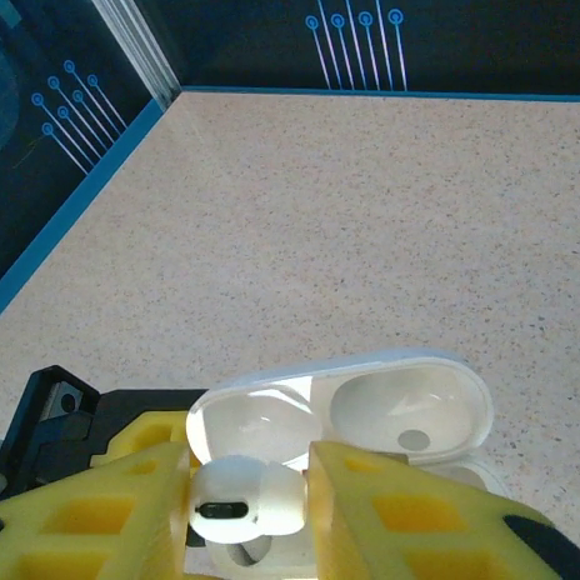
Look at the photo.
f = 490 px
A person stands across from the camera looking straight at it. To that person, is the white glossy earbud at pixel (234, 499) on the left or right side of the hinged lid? right
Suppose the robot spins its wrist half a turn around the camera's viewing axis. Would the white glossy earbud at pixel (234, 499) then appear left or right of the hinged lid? right
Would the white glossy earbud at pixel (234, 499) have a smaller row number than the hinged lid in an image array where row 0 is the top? no
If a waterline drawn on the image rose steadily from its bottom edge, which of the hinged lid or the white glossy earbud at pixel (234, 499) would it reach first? the white glossy earbud
